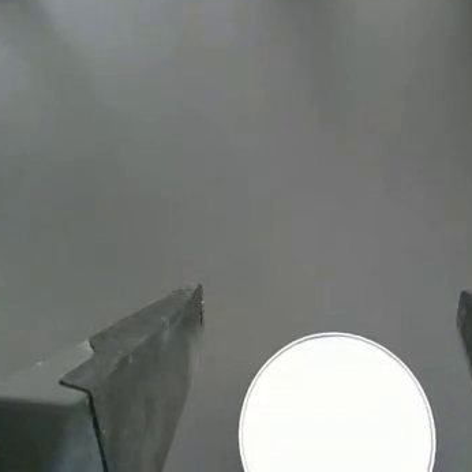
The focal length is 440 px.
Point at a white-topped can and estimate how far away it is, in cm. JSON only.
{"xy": [332, 404], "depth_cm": 19.7}
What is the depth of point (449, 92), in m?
0.326
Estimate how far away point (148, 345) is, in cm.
7.4
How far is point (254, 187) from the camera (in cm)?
29.8
